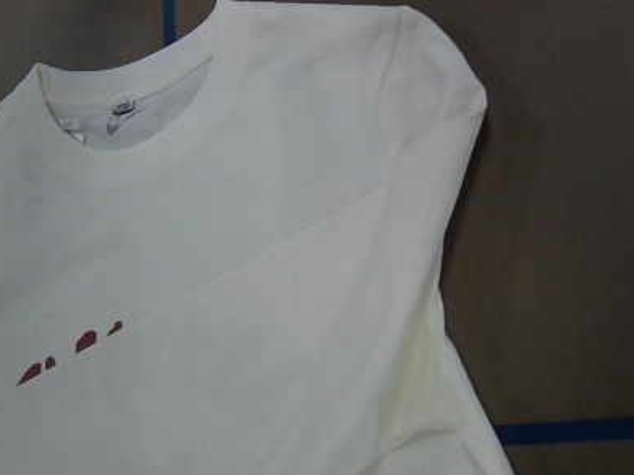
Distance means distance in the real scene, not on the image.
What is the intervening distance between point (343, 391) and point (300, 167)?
132mm

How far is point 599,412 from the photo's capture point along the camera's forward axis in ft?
1.13

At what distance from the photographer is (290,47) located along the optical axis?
45.6cm

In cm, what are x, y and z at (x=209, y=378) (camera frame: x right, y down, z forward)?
(-6.4, 8.4, 45.3)

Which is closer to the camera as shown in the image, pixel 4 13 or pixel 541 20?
pixel 541 20

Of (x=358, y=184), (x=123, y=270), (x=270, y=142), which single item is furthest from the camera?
(x=123, y=270)

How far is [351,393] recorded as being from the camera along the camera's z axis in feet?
1.33

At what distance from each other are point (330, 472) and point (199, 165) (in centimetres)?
20.4

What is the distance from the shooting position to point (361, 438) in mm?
397

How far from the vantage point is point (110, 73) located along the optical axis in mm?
526

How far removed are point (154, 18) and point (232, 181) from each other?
139mm

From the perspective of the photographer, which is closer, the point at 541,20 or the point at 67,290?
the point at 541,20

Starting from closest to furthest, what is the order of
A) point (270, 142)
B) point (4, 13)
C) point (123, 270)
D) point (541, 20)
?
1. point (541, 20)
2. point (270, 142)
3. point (123, 270)
4. point (4, 13)

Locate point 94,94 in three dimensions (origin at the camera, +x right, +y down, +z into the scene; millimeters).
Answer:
(-156, -101, 530)

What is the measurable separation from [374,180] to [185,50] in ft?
0.56

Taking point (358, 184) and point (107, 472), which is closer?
point (358, 184)

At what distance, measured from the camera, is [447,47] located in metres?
0.41

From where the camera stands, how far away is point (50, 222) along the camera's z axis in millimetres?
535

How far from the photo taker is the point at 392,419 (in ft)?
1.29

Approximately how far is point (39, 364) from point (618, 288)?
1.240 feet

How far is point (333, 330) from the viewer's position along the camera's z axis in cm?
41.8

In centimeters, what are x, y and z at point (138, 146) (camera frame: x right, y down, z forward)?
(-12.0, -6.2, 50.6)

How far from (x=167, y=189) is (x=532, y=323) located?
0.816 ft
